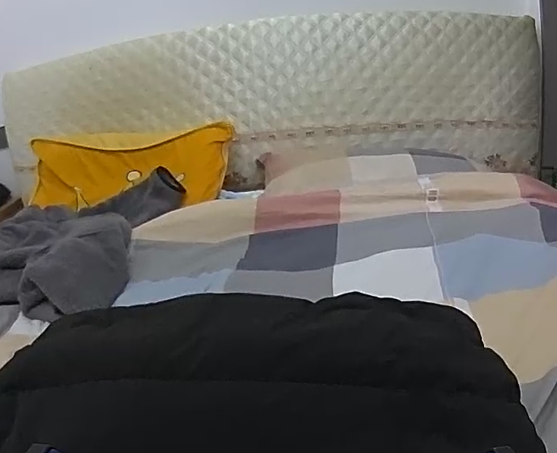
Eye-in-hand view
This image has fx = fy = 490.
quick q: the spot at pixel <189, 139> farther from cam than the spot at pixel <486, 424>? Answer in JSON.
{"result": true}

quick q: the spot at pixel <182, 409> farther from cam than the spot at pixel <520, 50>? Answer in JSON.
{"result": false}

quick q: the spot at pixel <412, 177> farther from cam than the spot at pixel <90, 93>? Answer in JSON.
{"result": false}

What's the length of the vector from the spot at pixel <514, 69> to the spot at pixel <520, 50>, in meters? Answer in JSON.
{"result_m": 0.07}

